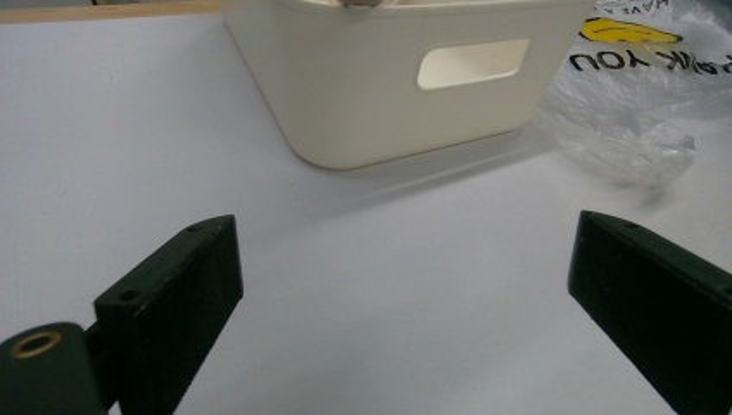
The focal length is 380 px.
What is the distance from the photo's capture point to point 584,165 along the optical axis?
9.94 inches

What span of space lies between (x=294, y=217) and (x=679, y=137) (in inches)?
11.75

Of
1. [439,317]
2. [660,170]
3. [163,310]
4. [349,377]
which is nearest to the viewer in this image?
[163,310]

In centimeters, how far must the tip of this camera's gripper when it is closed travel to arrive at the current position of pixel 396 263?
7.4

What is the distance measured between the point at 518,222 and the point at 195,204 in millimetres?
177

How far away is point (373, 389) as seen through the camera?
14.4 centimetres

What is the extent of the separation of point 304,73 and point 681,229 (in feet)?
0.762

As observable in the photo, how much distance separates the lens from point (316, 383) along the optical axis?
0.470 feet

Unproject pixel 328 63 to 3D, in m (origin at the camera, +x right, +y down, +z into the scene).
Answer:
(-0.017, -0.064, 0.165)

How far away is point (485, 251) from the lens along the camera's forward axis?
195 mm

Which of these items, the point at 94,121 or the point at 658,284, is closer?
the point at 658,284

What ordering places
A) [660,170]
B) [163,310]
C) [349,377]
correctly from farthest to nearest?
1. [660,170]
2. [349,377]
3. [163,310]

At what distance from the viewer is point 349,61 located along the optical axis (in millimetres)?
165

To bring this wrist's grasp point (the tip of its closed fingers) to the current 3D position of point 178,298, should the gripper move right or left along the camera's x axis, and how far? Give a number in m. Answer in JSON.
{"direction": "left", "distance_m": 0.044}

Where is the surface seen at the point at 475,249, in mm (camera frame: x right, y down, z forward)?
(57, 22, 195)

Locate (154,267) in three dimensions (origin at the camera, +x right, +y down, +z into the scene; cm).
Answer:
(-4.0, 1.1, 7.0)

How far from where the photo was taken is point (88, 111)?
0.240 meters

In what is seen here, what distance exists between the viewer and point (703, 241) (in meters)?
0.215

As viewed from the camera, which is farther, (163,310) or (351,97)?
(351,97)

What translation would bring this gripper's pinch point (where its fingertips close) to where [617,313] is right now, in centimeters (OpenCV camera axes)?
(4.5, 1.6, -3.2)

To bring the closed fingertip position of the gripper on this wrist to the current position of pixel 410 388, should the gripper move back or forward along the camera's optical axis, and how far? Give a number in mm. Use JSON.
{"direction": "forward", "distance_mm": 32}

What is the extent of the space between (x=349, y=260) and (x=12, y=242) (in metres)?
0.156

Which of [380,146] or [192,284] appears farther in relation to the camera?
[380,146]

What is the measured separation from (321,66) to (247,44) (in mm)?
119

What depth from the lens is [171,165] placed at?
21.5cm

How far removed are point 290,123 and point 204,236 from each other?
0.455 feet

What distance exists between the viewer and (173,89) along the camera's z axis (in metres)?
0.266
